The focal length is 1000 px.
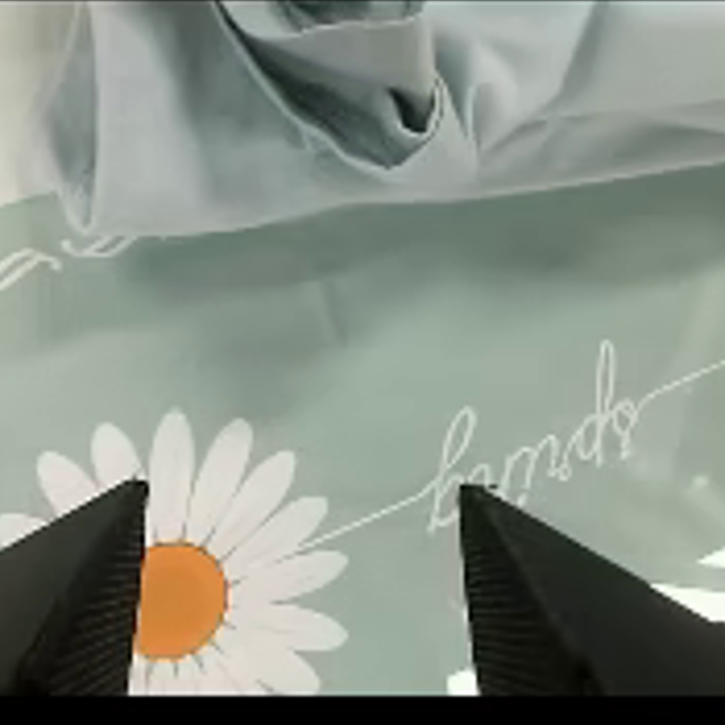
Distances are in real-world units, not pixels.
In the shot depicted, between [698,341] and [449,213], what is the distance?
120 mm

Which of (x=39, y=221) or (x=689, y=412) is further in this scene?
(x=689, y=412)

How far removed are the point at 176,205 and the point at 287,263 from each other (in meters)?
0.042

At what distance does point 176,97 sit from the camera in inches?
11.89

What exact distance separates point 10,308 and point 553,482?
0.659 feet

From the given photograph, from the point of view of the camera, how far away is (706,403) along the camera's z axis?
0.398 m

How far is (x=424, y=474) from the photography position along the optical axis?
34.9 centimetres

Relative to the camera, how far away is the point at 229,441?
1.050 feet

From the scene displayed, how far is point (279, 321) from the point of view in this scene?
1.068 ft

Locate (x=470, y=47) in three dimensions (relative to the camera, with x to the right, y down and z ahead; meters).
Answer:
(0.035, -0.103, 0.326)

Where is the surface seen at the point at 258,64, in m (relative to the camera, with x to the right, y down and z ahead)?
(-0.032, -0.093, 0.308)

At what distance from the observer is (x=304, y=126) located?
1.015 feet

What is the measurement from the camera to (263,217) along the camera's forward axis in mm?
319

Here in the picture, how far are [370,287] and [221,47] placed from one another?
91 millimetres

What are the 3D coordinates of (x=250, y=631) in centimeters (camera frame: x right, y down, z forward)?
(-3.7, 8.9, 32.5)

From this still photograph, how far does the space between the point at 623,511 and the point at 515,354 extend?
0.077 meters

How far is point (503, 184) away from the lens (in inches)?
13.95

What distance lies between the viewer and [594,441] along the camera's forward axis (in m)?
0.377

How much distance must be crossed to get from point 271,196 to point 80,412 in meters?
0.091
